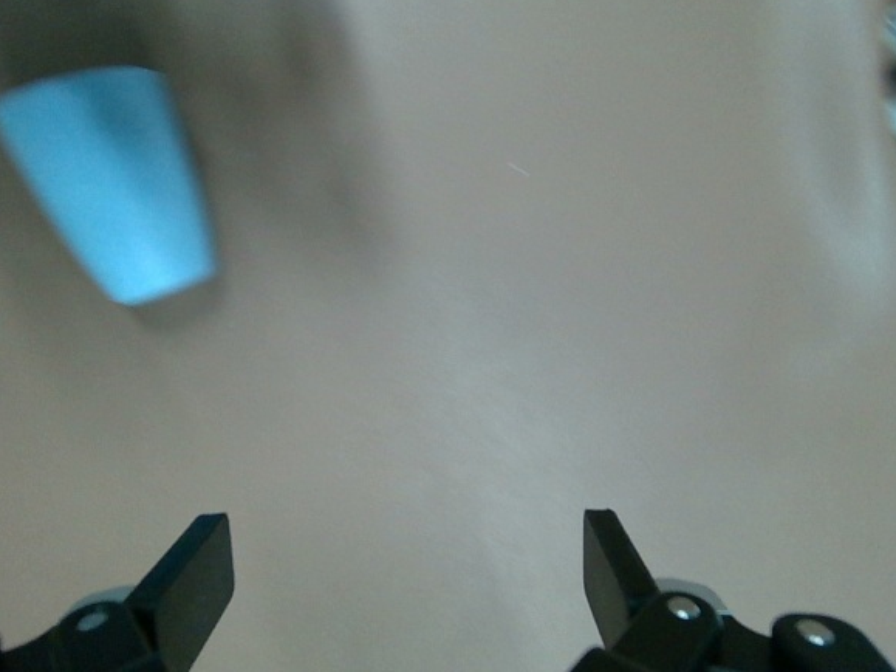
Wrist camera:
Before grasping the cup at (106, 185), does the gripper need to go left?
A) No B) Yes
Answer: B)
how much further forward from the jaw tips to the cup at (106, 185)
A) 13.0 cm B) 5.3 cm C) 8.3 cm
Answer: A)
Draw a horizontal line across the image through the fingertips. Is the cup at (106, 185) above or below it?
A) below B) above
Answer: B)
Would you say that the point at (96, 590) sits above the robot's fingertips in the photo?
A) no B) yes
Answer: A)
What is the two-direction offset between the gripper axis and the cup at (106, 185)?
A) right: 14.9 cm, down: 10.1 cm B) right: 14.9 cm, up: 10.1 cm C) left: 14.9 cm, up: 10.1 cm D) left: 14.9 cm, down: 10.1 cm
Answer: C)
